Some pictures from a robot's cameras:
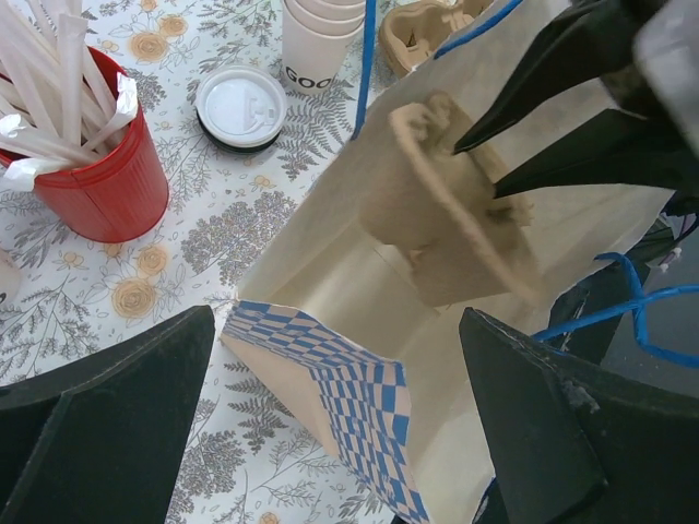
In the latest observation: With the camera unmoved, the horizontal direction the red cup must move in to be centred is right.
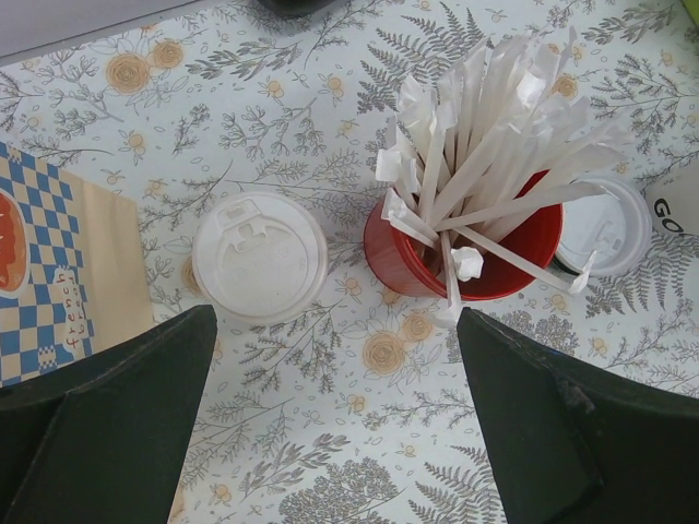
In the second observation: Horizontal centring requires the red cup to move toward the left.
